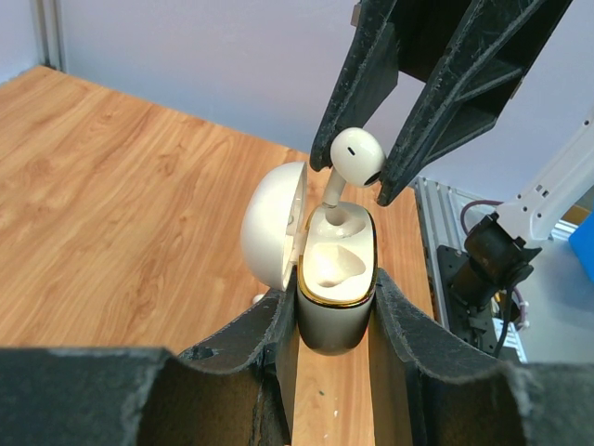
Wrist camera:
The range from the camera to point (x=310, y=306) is eleven centimetres.
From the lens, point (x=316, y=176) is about seventy-two centimetres away.
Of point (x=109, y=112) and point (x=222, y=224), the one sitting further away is point (x=109, y=112).
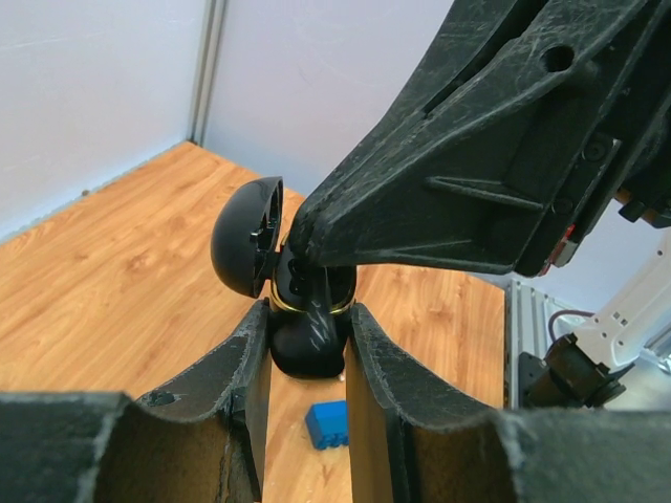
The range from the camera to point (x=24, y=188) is sixty centimetres.
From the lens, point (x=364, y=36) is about seventy-eight centimetres away.
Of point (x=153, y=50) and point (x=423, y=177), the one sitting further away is point (x=153, y=50).
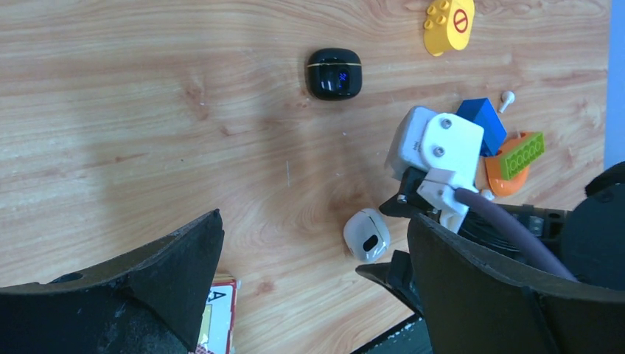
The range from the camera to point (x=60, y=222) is twenty-one centimetres.
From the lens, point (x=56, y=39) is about nineteen centimetres away.
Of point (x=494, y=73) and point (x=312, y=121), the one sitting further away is point (x=494, y=73).
